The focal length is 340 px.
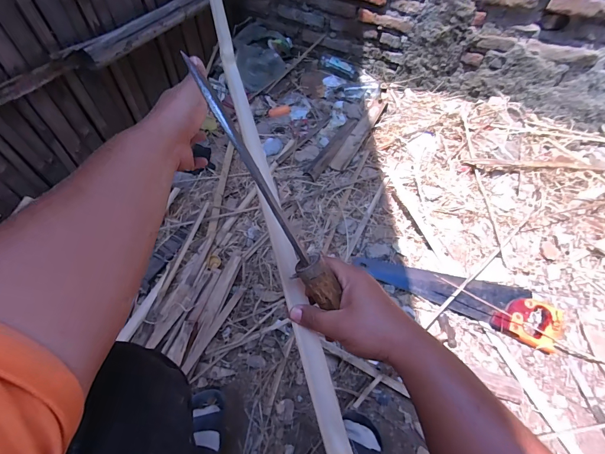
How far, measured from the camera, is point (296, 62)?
1.33 meters

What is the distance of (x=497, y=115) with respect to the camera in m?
1.20

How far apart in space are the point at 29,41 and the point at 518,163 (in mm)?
1346

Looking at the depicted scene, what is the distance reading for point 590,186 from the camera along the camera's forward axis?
1.00 metres

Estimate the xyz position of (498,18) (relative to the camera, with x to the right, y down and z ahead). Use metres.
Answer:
(0.637, -0.680, 1.091)

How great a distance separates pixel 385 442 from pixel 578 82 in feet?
4.21

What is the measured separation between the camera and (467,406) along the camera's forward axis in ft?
0.92

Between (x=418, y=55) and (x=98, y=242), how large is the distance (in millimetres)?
1301

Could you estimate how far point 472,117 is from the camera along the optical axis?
1179 mm

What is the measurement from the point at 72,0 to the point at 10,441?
1014mm

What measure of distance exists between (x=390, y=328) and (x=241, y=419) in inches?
21.20

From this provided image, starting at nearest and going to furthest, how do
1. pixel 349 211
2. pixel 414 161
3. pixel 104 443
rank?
pixel 104 443 → pixel 349 211 → pixel 414 161

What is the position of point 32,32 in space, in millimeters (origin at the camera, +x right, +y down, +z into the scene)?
(-612, -441, 759)

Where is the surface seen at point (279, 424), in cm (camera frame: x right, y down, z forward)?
(-4.8, 40.3, 68.6)

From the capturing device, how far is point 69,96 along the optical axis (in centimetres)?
88.2

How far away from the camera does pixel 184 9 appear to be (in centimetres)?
104.5

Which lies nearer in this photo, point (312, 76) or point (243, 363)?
point (243, 363)

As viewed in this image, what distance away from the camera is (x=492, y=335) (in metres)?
0.79

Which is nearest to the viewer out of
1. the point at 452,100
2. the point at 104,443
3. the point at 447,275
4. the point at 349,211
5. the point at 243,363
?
the point at 104,443

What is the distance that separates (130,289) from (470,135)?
1158 mm

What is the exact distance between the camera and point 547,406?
0.72m

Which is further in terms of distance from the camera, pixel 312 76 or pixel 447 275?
pixel 312 76

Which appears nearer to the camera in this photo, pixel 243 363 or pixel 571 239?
pixel 243 363
